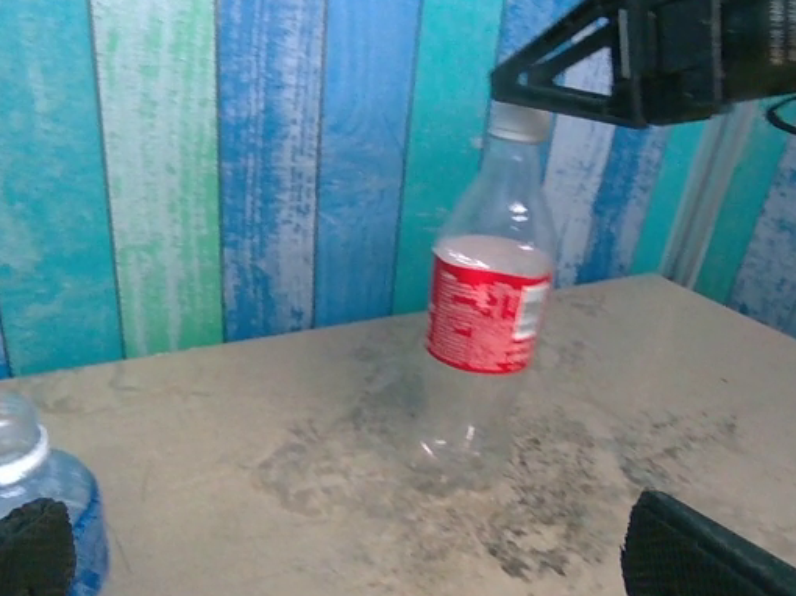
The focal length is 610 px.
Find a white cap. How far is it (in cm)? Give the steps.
Position in the image: (515, 122)
Edge pixels: (490, 118), (548, 129)
Apparent size = sqrt((548 - 490)^2 + (129 - 118)^2) = 59 px
Actual size: about 3.2 cm
Distance from the camera = focal length * actual size / apparent size = 610 * 3.2 / 59 = 33.1 cm
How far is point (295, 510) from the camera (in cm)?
39.9
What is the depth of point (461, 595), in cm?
35.0
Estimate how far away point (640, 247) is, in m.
0.829
